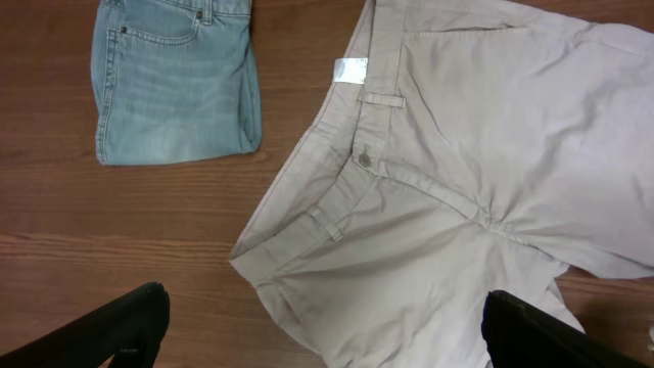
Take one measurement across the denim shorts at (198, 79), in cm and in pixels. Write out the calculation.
Actual span ≈ 22.1 cm
Edges: (92, 83), (257, 78)
Span in the image = √((257 − 92)² + (83 − 78)²) = 165 px
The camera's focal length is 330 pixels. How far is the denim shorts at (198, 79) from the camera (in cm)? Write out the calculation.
Distance from the camera = focal length × actual span ÷ span in the image = 330 × 22.1 ÷ 165 = 44.2 cm
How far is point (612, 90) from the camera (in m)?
0.414
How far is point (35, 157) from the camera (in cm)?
47.8
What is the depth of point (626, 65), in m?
0.415
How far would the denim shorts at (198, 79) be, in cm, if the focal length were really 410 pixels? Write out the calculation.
Distance from the camera = focal length × actual span ÷ span in the image = 410 × 22.1 ÷ 165 = 54.9 cm
